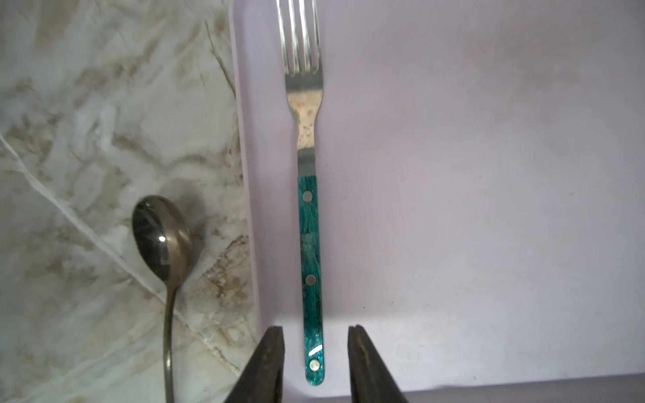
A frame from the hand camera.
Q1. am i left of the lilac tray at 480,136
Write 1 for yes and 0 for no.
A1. 1

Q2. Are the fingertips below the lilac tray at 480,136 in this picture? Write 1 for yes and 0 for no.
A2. 1

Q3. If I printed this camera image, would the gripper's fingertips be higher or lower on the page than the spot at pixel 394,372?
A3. higher

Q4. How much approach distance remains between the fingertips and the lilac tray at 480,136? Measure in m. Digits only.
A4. 0.076

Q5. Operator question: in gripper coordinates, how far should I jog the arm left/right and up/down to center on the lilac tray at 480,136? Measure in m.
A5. 0.097 right and 0.063 up

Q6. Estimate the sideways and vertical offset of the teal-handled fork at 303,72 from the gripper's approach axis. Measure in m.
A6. 0.010 left and 0.095 up

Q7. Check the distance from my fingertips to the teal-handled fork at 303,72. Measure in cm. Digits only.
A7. 13.9

